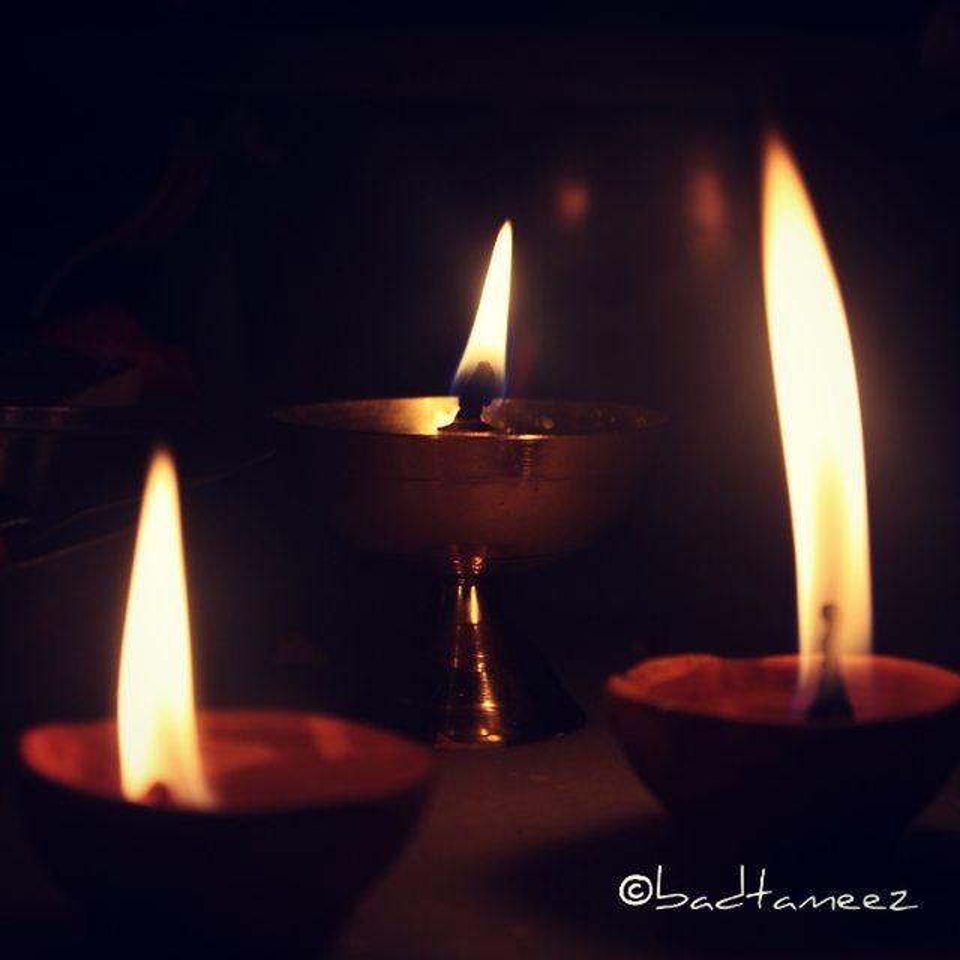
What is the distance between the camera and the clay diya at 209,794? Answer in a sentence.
The estimated depth of the clay diya at 209,794 from the camera is 420 mm.
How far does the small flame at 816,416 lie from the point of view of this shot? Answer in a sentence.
The small flame at 816,416 is at a depth of 482 mm.
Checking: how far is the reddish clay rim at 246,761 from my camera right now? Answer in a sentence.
The range from the camera to the reddish clay rim at 246,761 is 439 mm.
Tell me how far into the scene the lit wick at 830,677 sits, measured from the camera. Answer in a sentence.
The image puts the lit wick at 830,677 at a depth of 447 mm.
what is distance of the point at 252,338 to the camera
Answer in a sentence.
Seen from the camera, the point at 252,338 lies at a depth of 686 mm.
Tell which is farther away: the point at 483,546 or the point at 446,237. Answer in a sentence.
In terms of distance to the camera, between the point at 483,546 and the point at 446,237 the larger belongs to the point at 446,237.
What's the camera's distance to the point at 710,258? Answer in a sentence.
The z-distance from the camera to the point at 710,258 is 665 mm.
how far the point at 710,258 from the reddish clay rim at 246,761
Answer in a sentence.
The Euclidean distance from the point at 710,258 to the reddish clay rim at 246,761 measures 262 mm.
